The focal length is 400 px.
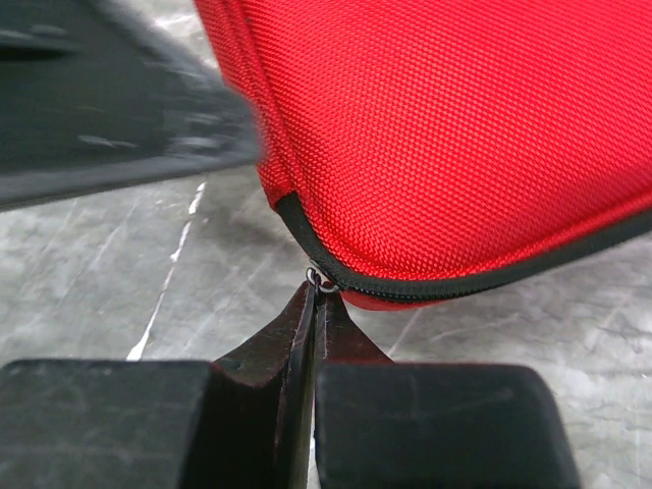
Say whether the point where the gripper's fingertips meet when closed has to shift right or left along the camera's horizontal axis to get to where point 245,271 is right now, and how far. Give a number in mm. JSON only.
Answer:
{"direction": "left", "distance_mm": 41}

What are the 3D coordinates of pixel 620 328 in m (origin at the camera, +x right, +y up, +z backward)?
(0.139, -0.042, -0.193)

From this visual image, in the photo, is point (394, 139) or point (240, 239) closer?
point (394, 139)

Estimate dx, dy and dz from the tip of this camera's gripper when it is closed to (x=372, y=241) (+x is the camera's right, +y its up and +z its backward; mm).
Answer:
(16, 19, 39)

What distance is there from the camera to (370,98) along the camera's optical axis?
117 mm

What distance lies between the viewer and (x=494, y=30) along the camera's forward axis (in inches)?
4.71

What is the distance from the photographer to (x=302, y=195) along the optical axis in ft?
0.386

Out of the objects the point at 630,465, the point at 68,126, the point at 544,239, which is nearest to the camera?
the point at 68,126

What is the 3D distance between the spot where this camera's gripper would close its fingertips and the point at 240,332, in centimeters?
7.3

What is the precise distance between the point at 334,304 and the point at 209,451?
8.5 cm

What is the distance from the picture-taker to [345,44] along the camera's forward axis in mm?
122

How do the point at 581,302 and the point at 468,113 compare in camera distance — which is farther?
the point at 581,302

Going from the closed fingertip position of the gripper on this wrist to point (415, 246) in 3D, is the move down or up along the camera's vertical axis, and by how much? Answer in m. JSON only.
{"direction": "up", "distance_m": 0.018}

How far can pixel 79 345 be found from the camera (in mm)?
205

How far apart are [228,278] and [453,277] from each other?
13.3 centimetres

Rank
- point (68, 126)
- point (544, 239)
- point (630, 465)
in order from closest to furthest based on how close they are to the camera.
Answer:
point (68, 126)
point (544, 239)
point (630, 465)

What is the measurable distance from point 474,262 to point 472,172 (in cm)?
2.5

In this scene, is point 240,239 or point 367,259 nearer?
point 367,259

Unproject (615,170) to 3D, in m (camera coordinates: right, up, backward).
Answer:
(0.079, 0.020, -0.111)

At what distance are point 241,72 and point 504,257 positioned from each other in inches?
3.89

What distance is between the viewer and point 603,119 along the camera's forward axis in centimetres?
11.3

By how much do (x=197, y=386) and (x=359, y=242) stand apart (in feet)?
0.268

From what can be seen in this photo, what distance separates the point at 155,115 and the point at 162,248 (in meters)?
0.154

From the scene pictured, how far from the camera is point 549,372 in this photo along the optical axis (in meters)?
0.190

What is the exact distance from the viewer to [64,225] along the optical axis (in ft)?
0.717

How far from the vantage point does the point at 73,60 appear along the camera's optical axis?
68mm

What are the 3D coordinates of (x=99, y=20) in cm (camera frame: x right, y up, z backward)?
(-4.2, 3.9, -7.1)
